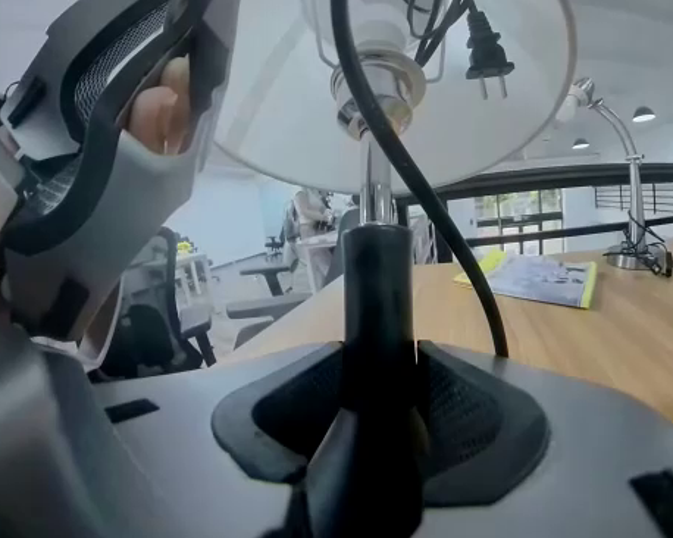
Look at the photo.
Prompt: Locate the black stem with one point. If it isn't there, say "unknown".
Response: (378, 302)

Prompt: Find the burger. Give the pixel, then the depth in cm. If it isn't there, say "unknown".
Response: unknown

